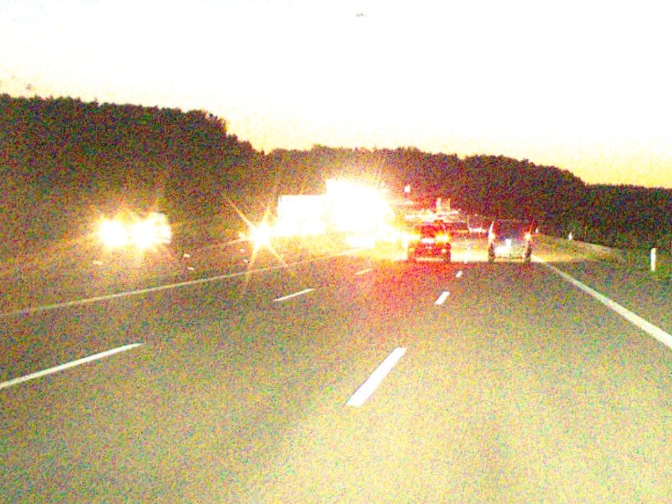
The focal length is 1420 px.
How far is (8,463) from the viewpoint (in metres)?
9.70

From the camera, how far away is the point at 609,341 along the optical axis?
20.7 metres

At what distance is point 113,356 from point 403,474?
903 cm

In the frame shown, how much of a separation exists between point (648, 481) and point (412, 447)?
2.07 m

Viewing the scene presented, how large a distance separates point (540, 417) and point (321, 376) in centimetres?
390

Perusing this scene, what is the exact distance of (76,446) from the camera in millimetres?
10506

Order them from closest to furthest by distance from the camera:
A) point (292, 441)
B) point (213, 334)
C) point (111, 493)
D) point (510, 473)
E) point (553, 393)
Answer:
1. point (111, 493)
2. point (510, 473)
3. point (292, 441)
4. point (553, 393)
5. point (213, 334)

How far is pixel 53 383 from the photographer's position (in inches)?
582

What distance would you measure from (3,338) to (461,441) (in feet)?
36.9

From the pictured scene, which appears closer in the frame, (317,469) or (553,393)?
(317,469)

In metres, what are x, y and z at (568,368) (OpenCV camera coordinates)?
(2.72, 1.31, 16.51)

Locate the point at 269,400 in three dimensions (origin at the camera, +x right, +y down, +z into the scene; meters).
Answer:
(-0.60, 1.31, 13.36)

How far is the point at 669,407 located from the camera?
41.8 feet

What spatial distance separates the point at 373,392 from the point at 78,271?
22465 millimetres

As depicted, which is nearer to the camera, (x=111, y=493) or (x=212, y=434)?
(x=111, y=493)

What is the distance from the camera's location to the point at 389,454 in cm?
1004

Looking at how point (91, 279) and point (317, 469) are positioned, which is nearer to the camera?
point (317, 469)

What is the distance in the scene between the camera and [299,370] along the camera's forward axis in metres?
16.3

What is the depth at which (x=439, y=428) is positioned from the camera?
11472mm

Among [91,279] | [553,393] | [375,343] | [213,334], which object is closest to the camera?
[553,393]

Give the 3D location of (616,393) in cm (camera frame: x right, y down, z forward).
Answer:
(277, 135, 1392)

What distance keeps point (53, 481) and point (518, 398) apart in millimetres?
5639

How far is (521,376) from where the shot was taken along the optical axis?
15.6 m
